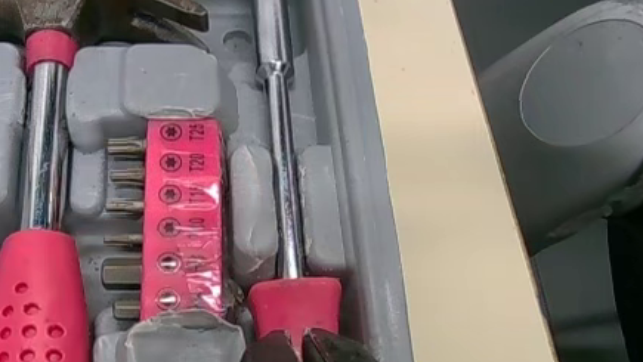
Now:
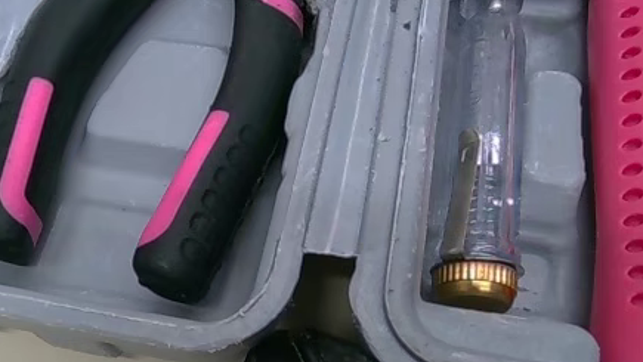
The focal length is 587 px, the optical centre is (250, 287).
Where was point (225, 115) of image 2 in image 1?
out of view
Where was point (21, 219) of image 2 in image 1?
out of view
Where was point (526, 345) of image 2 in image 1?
out of view
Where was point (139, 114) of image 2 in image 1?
out of view
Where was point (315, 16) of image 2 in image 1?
out of view
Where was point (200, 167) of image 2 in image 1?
out of view
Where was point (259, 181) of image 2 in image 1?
out of view
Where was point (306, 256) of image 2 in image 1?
out of view
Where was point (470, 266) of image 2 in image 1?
out of view
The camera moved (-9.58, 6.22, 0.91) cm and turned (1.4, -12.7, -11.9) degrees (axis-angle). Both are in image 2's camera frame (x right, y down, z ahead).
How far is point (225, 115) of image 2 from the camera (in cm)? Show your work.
In image 1: out of view, so can't triangulate
Depth by eye: about 9.9 cm
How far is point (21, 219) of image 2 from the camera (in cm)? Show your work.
In image 1: out of view, so can't triangulate
Depth by eye: about 9.7 cm
